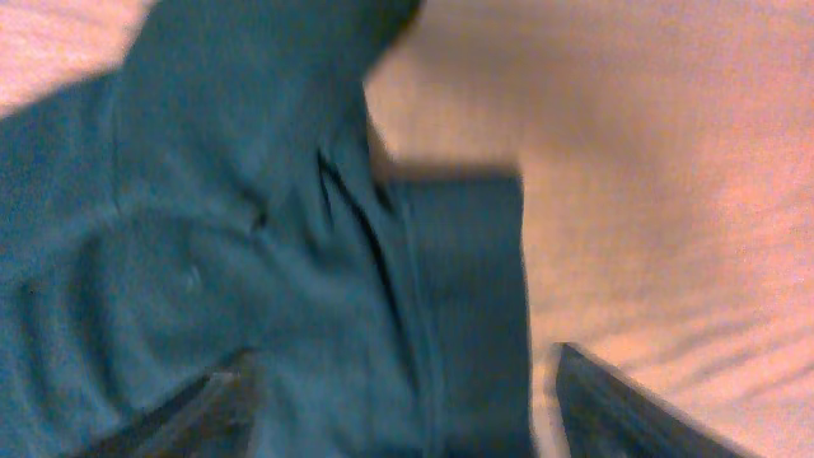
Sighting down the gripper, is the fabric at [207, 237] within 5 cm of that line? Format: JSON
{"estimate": false}
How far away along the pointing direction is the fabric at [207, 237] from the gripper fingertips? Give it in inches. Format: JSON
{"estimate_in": 4.8}
